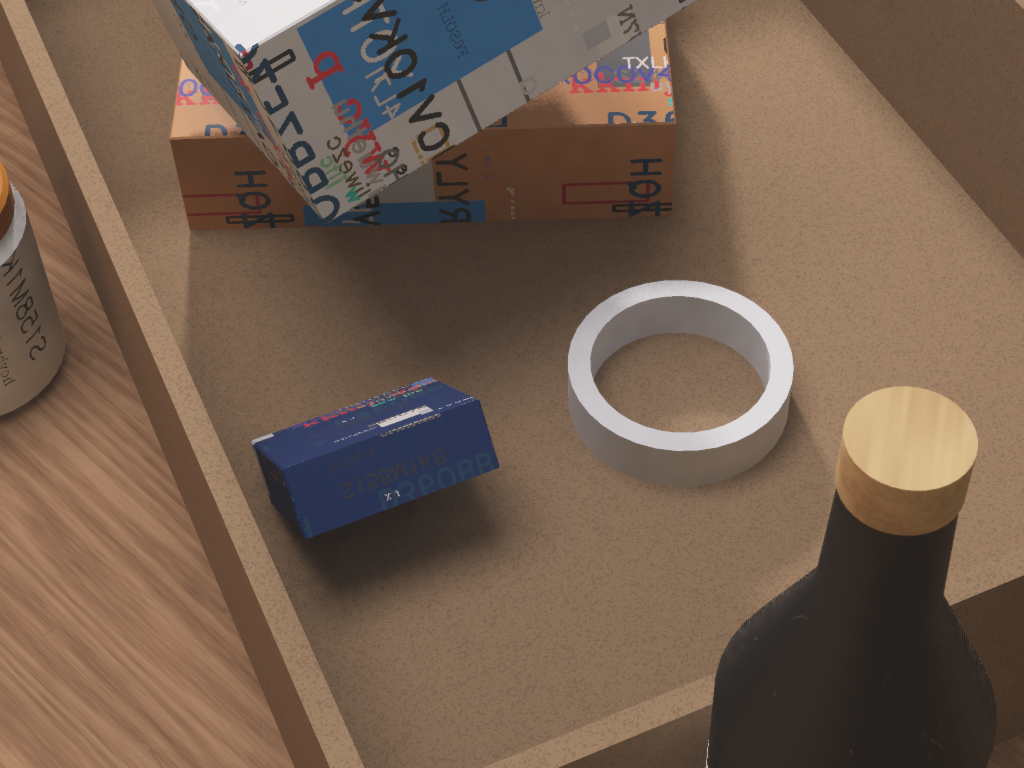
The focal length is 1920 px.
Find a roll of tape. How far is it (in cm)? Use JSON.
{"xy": [672, 448], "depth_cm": 77.9}
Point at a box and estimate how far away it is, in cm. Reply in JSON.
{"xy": [374, 455], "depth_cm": 73.2}
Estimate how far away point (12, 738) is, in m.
0.732
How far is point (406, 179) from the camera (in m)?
0.876
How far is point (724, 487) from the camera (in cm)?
79.5
